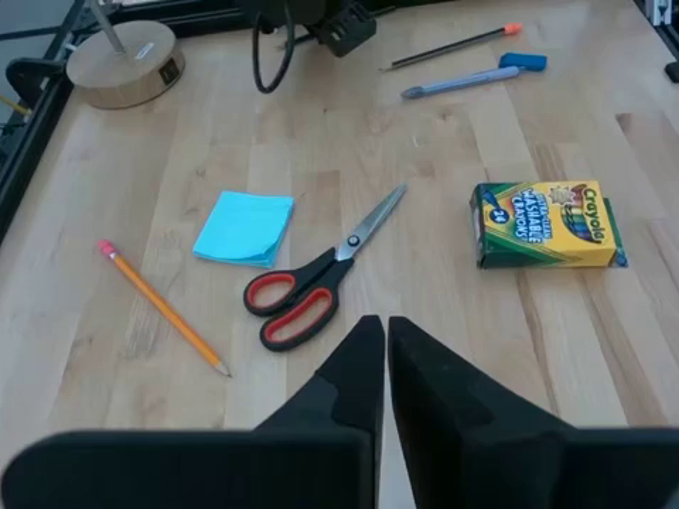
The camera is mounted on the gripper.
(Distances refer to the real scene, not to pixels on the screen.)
Measured point to point, the spot at (x=665, y=171) and the spot at (x=272, y=385) are 0.39 meters apart.
The spot at (x=139, y=146) sits 0.52 meters from the camera.
distance from the spot at (x=169, y=69) to the spot at (x=514, y=144) is roughly 0.42 meters
Seen from the camera, of the spot at (x=16, y=431) and the spot at (x=54, y=36) the further one is the spot at (x=54, y=36).
From the spot at (x=16, y=431) to the spot at (x=139, y=146) it is 0.31 meters.
For the spot at (x=169, y=69) versus the spot at (x=665, y=171), closer to the camera is the spot at (x=665, y=171).
